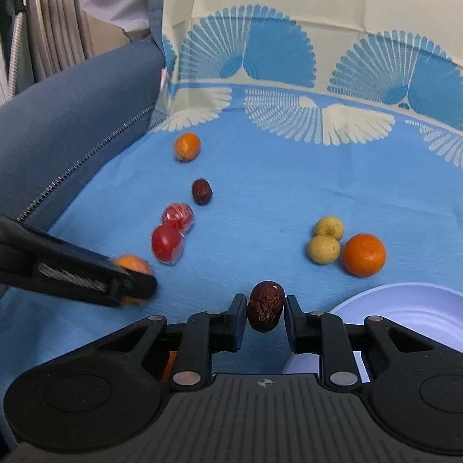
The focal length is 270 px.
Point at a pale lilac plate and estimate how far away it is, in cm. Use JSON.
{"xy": [445, 320], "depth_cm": 17.2}
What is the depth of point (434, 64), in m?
0.335
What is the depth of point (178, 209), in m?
0.246
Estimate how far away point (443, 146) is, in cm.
36.6
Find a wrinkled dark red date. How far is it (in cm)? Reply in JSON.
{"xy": [266, 304], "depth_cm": 13.1}
